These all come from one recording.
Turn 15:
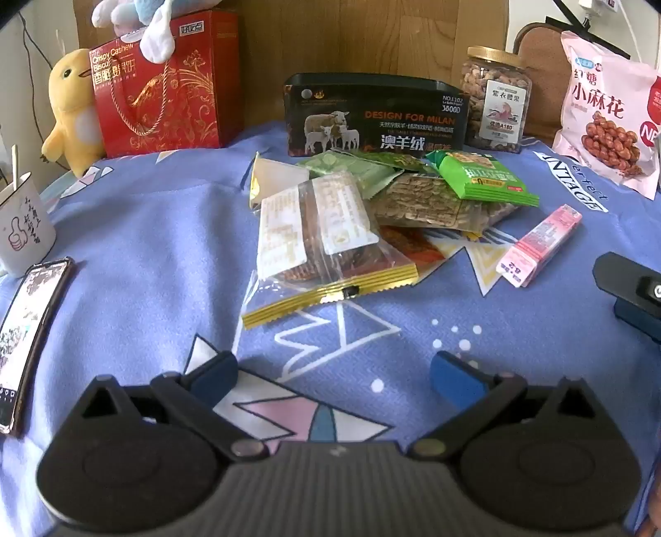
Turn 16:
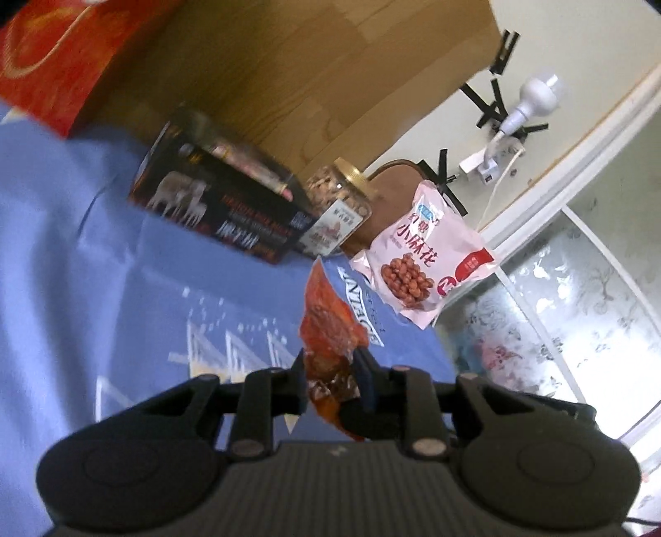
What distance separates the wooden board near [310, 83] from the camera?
About 36.7 cm from the camera.
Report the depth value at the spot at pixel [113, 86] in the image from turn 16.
Roughly 23.9 cm from the viewpoint.
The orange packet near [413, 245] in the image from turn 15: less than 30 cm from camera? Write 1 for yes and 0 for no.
1
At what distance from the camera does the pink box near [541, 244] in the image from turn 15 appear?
About 17.5 cm from the camera.
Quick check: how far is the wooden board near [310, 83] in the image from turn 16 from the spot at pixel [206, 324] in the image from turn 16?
35.1 cm or so.
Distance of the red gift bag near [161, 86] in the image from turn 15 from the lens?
About 28.1 cm from the camera.
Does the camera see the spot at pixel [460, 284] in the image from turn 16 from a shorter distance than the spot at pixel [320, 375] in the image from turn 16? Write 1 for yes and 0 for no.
0
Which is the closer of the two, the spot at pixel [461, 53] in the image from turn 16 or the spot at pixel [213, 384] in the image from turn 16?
Going with the spot at pixel [213, 384] in the image from turn 16.
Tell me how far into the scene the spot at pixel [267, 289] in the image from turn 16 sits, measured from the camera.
I'd estimate 32.8 cm.
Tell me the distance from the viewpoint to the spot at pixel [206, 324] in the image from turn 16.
Approximately 22.3 cm.
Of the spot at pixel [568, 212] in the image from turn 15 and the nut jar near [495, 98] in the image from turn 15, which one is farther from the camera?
The nut jar near [495, 98] in the image from turn 15 lies farther out.
